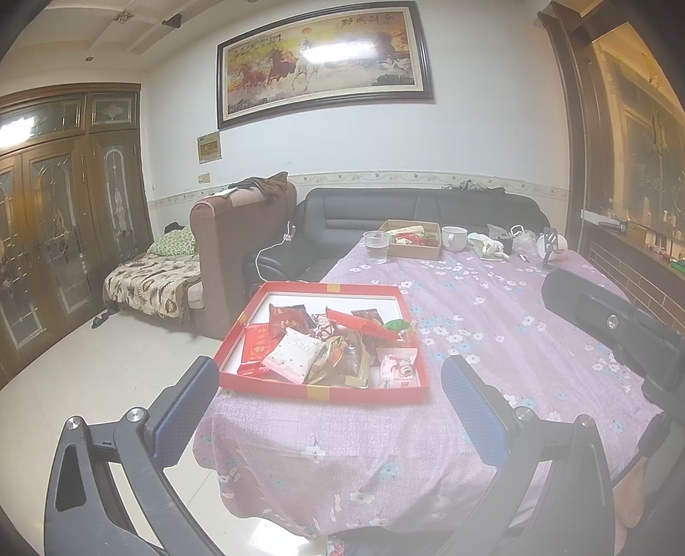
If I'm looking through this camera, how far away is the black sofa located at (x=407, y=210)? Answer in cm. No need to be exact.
167 centimetres
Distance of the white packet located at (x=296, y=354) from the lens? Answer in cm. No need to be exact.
30 centimetres
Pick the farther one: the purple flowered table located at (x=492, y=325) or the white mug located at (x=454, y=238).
the white mug
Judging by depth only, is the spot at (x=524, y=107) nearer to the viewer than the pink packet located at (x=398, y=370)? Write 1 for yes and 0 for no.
0
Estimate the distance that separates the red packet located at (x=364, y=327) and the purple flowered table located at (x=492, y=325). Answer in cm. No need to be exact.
25 centimetres
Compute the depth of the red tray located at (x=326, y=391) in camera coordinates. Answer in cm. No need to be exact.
26 centimetres
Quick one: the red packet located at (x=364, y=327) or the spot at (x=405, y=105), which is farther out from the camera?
the spot at (x=405, y=105)
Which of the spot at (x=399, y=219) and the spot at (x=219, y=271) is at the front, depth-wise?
the spot at (x=219, y=271)
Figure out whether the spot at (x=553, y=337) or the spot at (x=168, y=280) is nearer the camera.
the spot at (x=553, y=337)
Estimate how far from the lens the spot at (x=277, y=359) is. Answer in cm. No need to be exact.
30 centimetres
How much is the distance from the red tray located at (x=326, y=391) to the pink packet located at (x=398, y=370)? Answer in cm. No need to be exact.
9 centimetres
